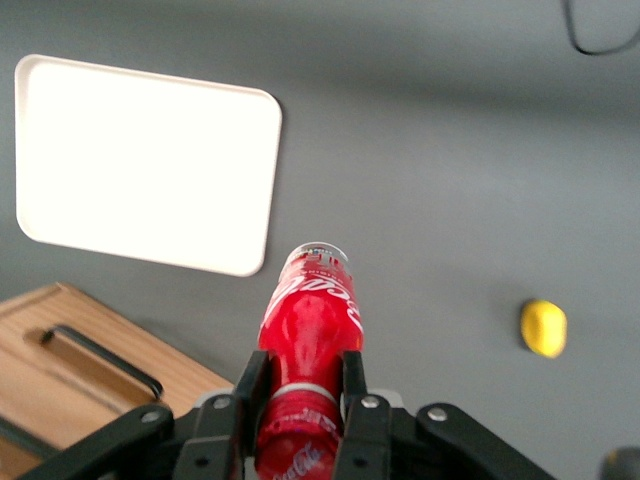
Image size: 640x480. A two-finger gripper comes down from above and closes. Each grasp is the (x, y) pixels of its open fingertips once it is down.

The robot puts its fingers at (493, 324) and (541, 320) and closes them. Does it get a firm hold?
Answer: No

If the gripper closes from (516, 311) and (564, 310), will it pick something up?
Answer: Yes

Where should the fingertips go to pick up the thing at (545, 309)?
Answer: [[511, 337], [568, 317]]

